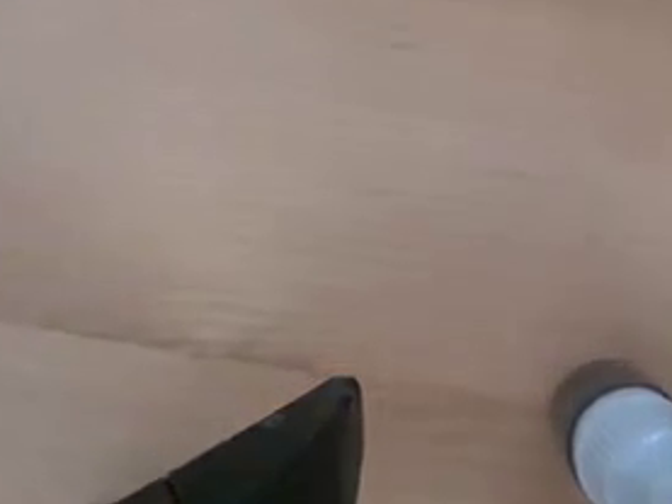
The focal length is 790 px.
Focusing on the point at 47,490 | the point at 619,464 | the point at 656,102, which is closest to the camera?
the point at 619,464

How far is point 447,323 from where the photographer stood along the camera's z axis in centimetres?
13.4

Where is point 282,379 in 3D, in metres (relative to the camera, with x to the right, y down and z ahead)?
(-0.009, 0.022, 0.140)

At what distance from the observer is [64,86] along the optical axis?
147 mm

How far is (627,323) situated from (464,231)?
3.2cm

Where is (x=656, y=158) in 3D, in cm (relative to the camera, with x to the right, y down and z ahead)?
(5.4, -1.6, 12.7)

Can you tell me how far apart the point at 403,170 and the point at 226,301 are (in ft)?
0.12

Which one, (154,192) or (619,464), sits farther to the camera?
(154,192)

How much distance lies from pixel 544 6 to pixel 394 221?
1.76 inches

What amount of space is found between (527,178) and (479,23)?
2.8cm

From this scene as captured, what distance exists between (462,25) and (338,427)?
0.08m

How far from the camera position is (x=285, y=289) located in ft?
0.46

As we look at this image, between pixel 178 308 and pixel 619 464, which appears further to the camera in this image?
pixel 178 308

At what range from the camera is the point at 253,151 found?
5.53 inches

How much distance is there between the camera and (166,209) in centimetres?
14.3

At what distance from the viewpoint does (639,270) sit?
128mm

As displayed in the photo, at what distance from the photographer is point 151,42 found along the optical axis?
144 mm

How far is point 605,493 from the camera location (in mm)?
96

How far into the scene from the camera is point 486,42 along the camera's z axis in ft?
0.44

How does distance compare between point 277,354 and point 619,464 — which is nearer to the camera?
point 619,464

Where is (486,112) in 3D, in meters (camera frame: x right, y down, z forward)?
(0.026, -0.024, 0.133)

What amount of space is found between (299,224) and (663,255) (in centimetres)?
6.3

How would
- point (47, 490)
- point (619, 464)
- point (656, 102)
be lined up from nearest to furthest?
point (619, 464), point (656, 102), point (47, 490)
